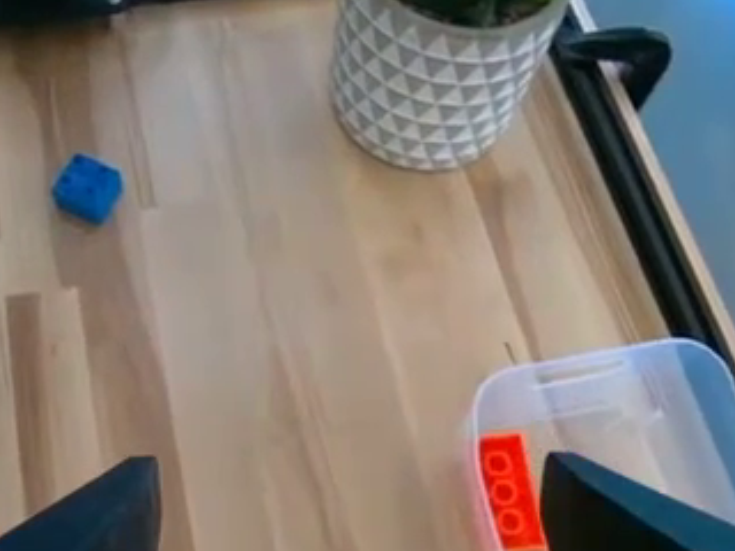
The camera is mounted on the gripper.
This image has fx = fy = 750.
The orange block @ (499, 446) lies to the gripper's right.
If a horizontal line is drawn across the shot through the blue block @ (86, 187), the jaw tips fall below it.
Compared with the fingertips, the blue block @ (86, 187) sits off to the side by 139 mm left.
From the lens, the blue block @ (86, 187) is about 474 mm away.
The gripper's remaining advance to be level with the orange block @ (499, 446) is 284 mm.
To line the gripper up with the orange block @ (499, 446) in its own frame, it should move 111 mm right and 143 mm down.
